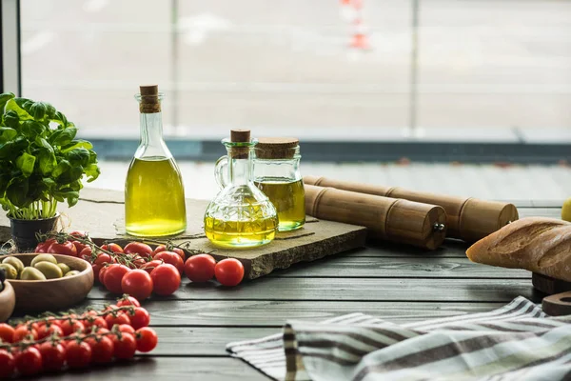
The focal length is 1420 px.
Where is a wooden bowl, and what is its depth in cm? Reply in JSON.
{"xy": [53, 287], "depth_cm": 161.0}
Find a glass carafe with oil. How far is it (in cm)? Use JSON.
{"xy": [153, 177], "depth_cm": 186.2}
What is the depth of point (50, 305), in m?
1.618
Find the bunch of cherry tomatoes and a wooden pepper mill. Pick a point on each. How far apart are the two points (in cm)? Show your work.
Bunch of cherry tomatoes: at (144, 266), depth ≈ 172.6 cm
Wooden pepper mill: at (456, 209), depth ≈ 196.6 cm
Offset across the image ≈ 41.4 cm
Depth offset = 196.6 - 172.6 = 24.0 cm
Distance = sqrt(offset across the image^2 + depth offset^2) = sqrt(41.4^2 + 24.0^2) = 47.9 cm
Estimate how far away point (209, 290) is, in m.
1.736
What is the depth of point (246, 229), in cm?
182.2
